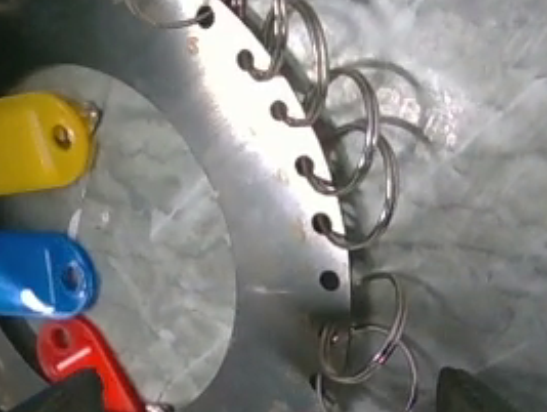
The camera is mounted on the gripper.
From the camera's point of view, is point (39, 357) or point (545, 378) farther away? Point (39, 357)
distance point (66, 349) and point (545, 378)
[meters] 0.121 meters
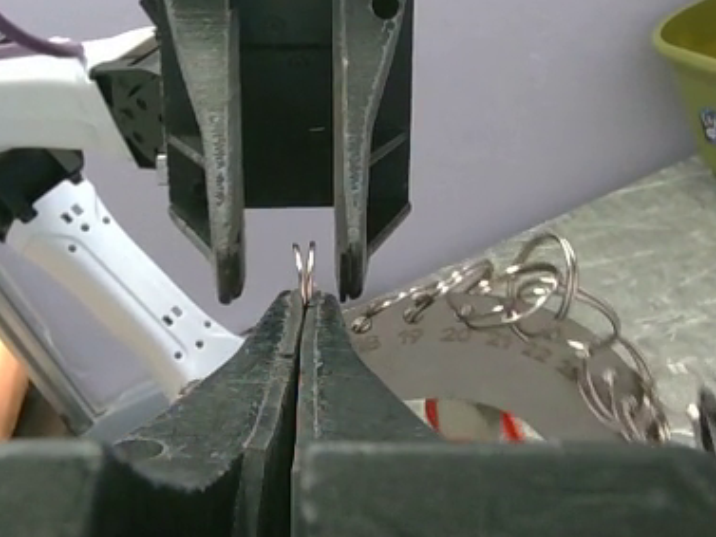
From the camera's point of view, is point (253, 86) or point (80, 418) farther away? Point (80, 418)
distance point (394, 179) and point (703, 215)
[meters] 0.626 meters
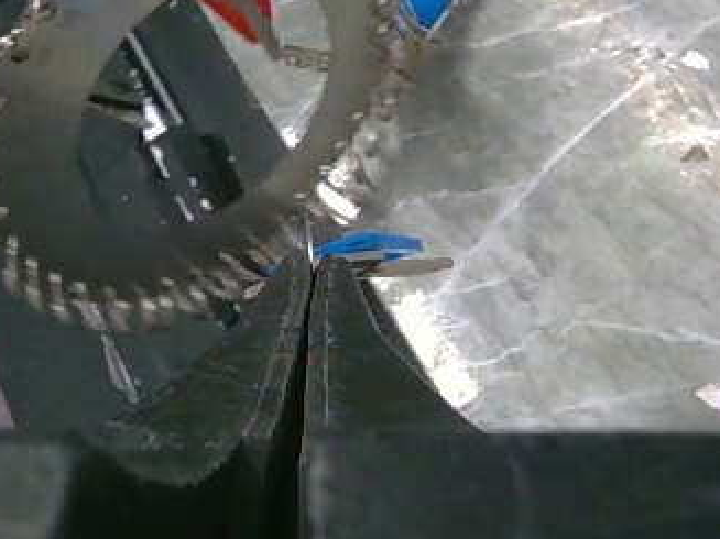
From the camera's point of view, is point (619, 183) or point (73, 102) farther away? Point (619, 183)
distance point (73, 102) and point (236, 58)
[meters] 0.156 meters
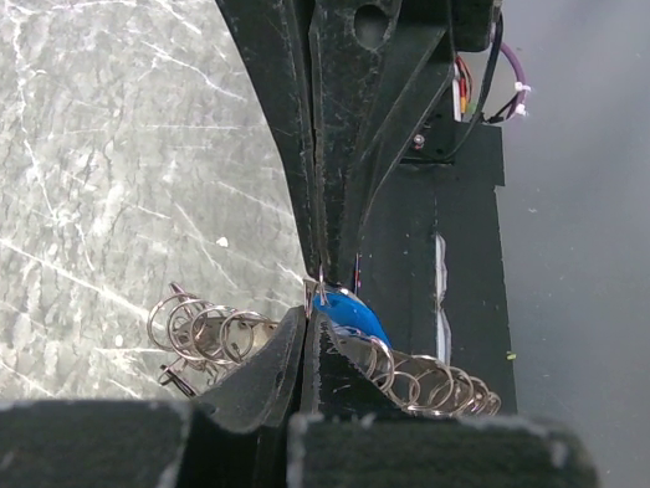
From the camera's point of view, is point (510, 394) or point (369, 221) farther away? Point (369, 221)
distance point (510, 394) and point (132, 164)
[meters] 0.356 meters
